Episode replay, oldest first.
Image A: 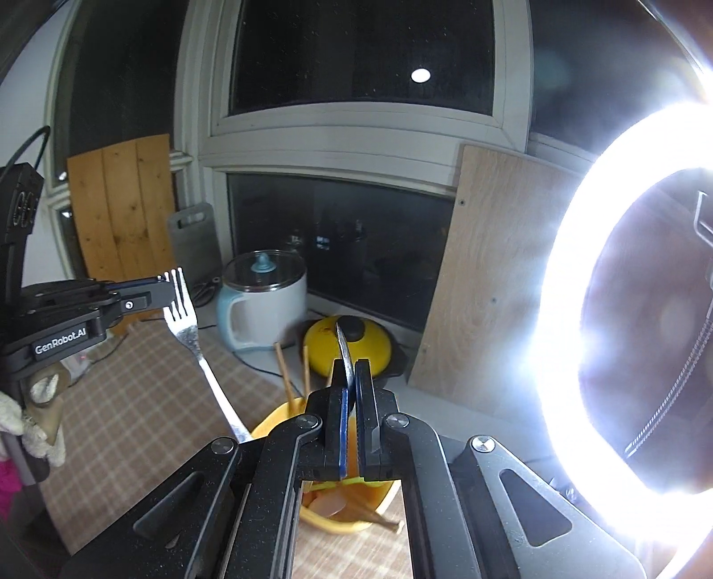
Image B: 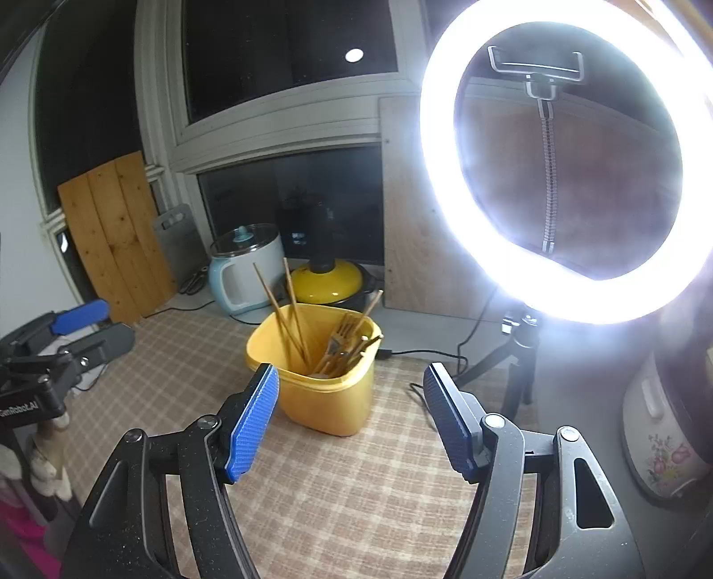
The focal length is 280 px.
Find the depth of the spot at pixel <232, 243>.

56.2 centimeters

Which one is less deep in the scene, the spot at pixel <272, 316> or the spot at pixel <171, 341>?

the spot at pixel <272, 316>

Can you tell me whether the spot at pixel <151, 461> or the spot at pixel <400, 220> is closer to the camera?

the spot at pixel <151, 461>

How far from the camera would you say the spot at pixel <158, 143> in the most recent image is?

56.5 centimeters

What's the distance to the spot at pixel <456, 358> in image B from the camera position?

43.5 centimeters

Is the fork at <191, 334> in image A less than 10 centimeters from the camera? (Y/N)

N

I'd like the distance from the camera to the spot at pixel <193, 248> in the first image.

65.9 centimeters

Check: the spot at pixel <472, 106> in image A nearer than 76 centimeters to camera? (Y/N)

Y

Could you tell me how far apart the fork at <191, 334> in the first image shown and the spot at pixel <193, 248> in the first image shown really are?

57.6 centimeters

